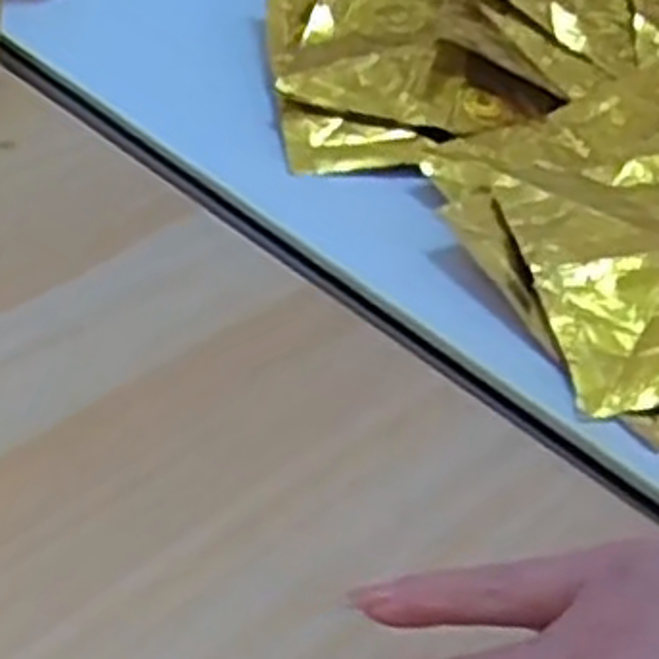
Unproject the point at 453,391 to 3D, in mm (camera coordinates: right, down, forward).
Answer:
(40, 20, 400)

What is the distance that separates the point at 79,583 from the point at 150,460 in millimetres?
48

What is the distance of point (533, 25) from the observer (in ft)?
1.716

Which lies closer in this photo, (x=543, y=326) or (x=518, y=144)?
(x=543, y=326)

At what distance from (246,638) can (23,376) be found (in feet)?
0.380

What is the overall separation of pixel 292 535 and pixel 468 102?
0.217 metres

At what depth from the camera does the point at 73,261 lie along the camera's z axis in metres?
0.433

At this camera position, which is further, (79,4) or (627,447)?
(79,4)

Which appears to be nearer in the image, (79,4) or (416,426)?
(416,426)

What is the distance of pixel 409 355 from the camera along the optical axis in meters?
0.409

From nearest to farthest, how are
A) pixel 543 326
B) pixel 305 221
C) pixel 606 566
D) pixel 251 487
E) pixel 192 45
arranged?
pixel 606 566, pixel 251 487, pixel 543 326, pixel 305 221, pixel 192 45

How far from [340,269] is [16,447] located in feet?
0.430

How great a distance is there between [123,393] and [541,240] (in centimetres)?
15.1

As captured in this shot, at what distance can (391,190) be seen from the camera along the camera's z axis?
0.468 meters

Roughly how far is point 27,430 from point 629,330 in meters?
0.194

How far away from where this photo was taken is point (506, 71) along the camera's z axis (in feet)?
1.625

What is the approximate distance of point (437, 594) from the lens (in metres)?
0.297

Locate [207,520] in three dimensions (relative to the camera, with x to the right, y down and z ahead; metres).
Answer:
(-0.034, 0.054, 0.351)

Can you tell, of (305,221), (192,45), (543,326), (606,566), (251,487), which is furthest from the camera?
(192,45)

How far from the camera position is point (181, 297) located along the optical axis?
0.420m

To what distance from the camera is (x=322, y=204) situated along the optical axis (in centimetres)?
45.9

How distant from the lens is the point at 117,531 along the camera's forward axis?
34.4cm

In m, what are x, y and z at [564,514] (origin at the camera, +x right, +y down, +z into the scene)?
(0.067, 0.053, 0.364)
